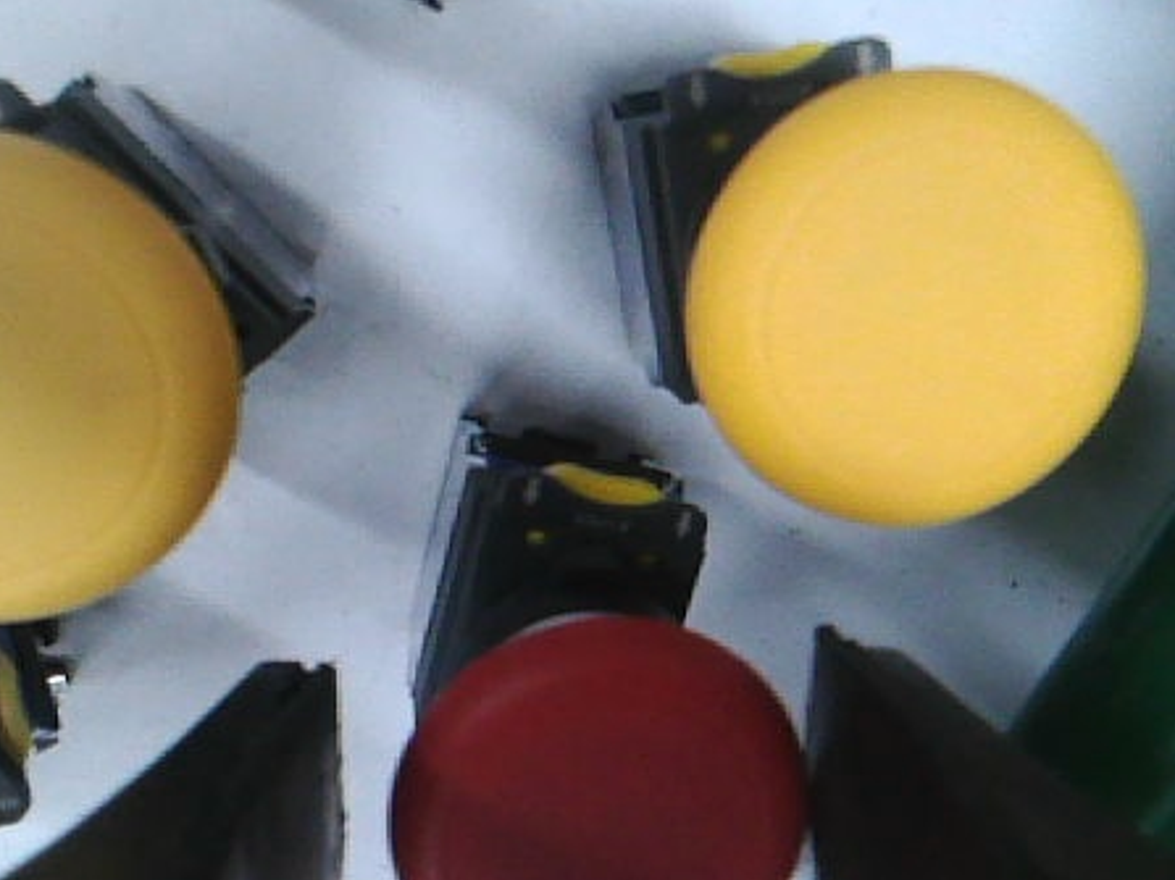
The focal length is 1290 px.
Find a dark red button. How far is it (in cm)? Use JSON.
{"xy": [598, 805], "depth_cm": 11.5}
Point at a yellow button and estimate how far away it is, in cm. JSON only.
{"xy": [918, 271], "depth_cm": 10.4}
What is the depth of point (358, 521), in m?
0.184
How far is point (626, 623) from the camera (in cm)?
11.5
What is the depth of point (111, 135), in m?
0.137
